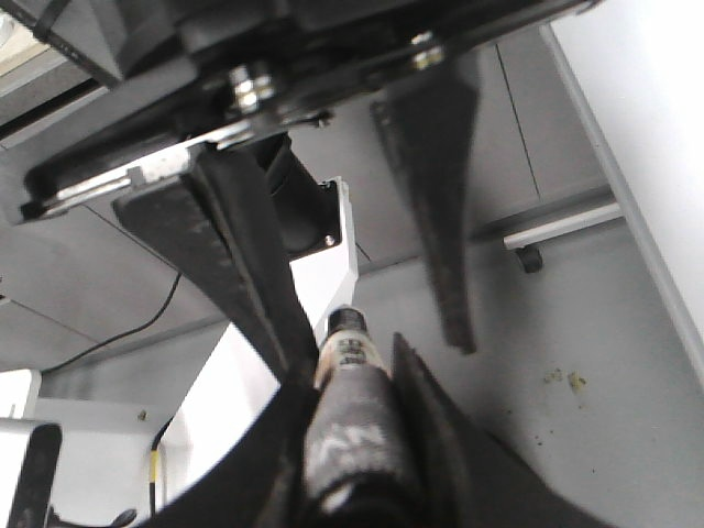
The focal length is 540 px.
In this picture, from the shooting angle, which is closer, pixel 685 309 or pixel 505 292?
pixel 685 309

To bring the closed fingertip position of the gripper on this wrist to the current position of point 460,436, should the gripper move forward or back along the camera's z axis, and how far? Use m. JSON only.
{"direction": "back", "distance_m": 0.036}

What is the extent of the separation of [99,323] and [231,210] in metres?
1.484

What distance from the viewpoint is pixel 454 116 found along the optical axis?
14.2 centimetres

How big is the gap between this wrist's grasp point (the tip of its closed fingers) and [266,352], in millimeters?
50

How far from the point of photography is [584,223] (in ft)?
3.873

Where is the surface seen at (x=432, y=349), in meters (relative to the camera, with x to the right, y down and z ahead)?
(0.195, 0.226, 1.252)

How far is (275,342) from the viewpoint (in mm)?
152

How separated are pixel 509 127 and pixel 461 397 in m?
0.570

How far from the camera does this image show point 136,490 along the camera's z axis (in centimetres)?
54.1

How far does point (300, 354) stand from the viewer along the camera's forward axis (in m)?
0.153

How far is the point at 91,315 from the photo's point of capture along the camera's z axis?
143.0 cm

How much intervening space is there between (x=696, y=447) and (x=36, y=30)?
110.6cm

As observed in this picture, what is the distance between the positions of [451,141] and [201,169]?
6.6 cm

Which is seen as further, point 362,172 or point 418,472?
point 362,172

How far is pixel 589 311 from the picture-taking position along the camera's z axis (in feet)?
3.774

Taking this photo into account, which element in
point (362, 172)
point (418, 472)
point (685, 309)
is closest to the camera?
point (418, 472)

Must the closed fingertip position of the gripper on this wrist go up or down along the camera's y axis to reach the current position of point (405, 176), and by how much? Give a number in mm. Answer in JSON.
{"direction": "up", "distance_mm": 51}

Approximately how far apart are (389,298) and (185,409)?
0.854 meters

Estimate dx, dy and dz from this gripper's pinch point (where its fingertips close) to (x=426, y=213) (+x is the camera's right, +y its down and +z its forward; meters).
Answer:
(0.018, -0.042, 0.028)

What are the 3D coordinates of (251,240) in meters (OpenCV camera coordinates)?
(-0.027, -0.003, 0.151)

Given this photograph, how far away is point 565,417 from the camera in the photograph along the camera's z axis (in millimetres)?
1060

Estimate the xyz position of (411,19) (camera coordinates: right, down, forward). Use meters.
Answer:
(0.014, -0.052, 0.122)

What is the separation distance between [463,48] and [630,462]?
1056 mm

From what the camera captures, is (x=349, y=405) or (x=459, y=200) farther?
(x=459, y=200)

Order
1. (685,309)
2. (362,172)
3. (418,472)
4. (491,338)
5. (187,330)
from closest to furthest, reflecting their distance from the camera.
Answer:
(418,472), (685,309), (362,172), (491,338), (187,330)

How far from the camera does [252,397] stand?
53.3 cm
